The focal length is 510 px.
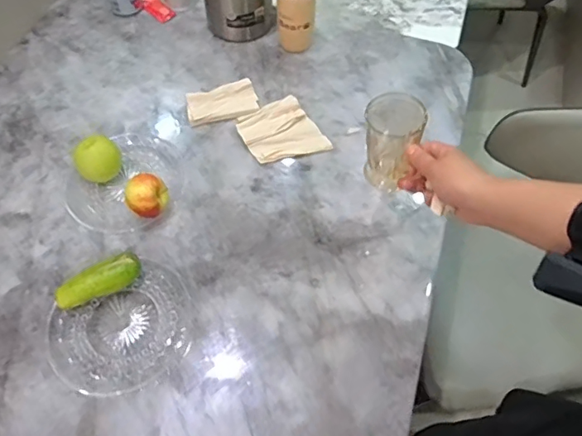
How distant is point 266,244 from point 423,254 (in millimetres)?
245

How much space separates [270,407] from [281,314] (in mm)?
125

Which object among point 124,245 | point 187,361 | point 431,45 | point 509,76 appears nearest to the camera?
point 187,361

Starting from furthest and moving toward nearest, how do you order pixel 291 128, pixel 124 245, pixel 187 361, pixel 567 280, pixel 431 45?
pixel 431 45
pixel 291 128
pixel 124 245
pixel 187 361
pixel 567 280

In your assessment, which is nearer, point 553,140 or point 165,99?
point 165,99

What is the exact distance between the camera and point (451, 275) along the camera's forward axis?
3.772 feet

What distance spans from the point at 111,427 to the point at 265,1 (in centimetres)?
81.4

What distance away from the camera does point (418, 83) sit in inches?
39.74

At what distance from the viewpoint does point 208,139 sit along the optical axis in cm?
91.1

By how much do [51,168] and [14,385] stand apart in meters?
0.358

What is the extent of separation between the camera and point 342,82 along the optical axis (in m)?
0.991

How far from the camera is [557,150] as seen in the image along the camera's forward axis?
1.124 meters

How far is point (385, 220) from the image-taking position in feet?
2.720

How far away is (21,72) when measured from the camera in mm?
1007

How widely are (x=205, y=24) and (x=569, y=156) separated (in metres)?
0.852

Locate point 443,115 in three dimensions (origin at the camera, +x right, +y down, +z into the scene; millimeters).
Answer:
(289, -196, 950)

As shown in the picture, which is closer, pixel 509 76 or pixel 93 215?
pixel 93 215

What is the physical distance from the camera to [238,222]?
2.718 ft

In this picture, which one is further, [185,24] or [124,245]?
[185,24]

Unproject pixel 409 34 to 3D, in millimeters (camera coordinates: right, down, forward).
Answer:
(259, -402, 1083)

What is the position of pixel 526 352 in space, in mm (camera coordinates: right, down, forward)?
(489, 276, 1072)

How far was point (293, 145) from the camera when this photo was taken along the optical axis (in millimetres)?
905

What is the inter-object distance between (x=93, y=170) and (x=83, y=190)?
0.049 meters
